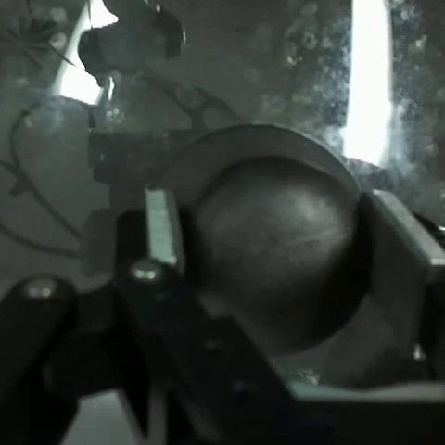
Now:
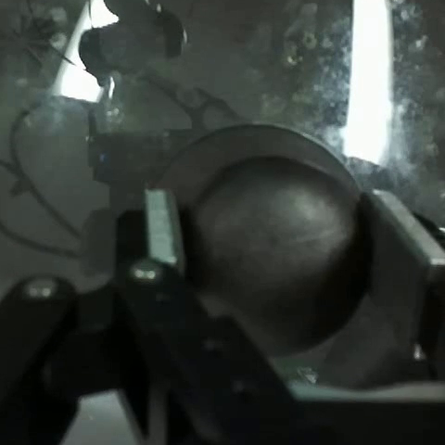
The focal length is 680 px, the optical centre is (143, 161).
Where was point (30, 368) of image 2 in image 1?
on the gripper
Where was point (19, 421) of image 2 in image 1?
on the gripper
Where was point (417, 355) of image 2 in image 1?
on the gripper
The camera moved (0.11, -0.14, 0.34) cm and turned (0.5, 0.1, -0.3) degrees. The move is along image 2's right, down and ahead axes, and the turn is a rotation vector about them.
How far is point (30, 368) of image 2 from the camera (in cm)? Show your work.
Same point in image 1: it moves with the camera, so can't triangulate
Depth ≈ 10.0 cm
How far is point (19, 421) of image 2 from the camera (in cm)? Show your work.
Same point in image 1: it moves with the camera, so can't triangulate
Depth ≈ 9.8 cm
